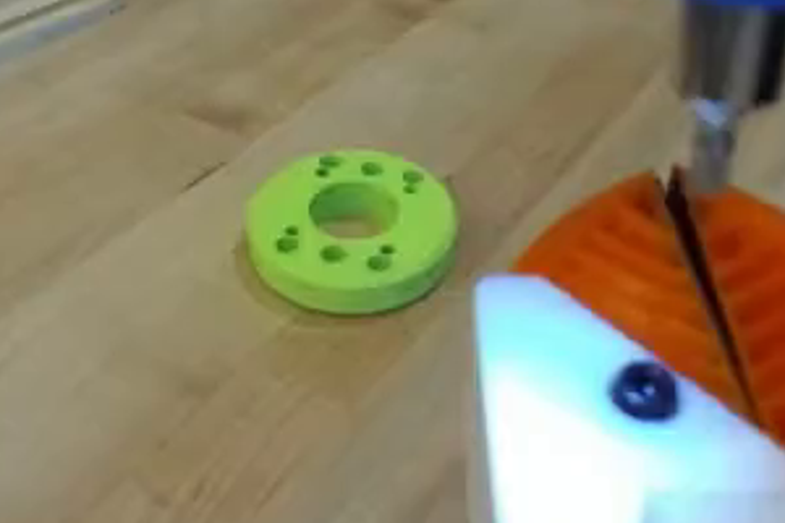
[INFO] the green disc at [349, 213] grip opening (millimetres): 86
